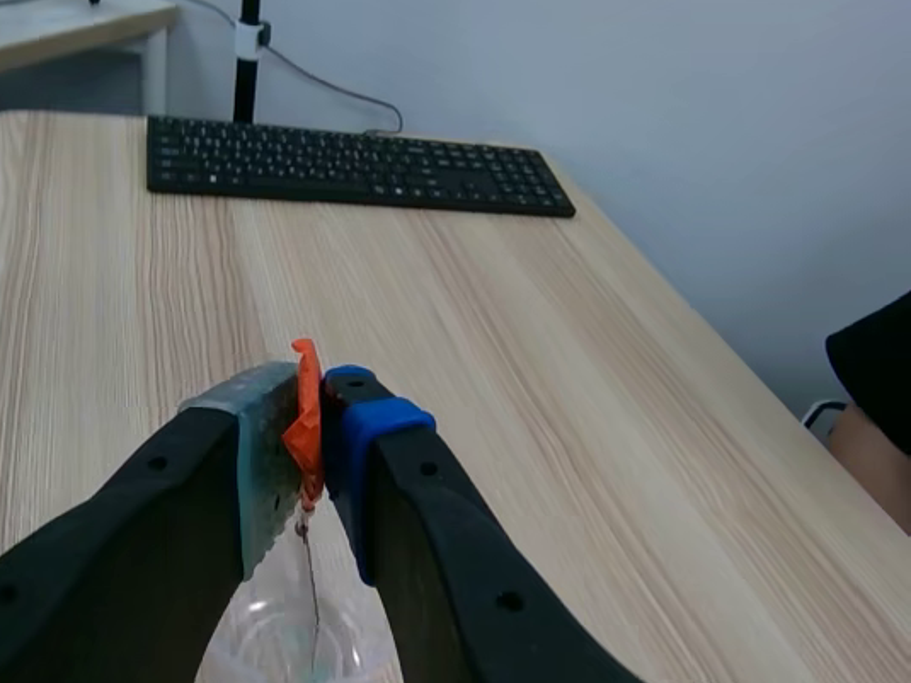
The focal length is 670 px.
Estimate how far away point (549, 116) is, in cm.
77.9
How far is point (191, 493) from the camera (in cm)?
8.8
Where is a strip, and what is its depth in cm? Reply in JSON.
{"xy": [314, 593], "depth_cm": 33.4}
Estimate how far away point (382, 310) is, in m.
0.511
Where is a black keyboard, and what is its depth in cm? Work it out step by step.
Position in the image: (349, 162)
Edge pixels: (146, 154), (556, 180)
Span in the image = √((556 − 146)² + (180 − 154)²) = 411 px
Real span ≈ 41.3 cm
Distance from the camera = focal length × real span ÷ span in the image = 670 × 41.3 ÷ 411 = 67.3 cm
